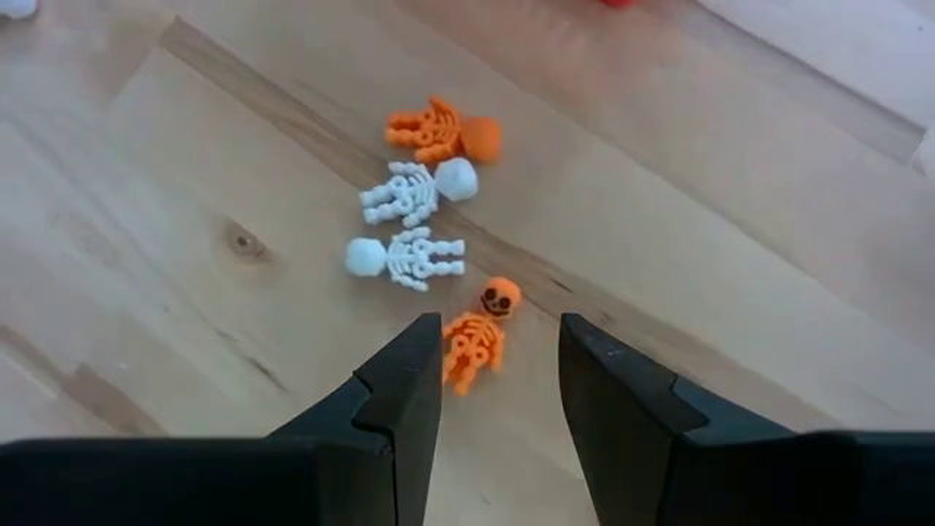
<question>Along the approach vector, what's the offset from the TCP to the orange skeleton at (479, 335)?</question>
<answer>0.022m.</answer>
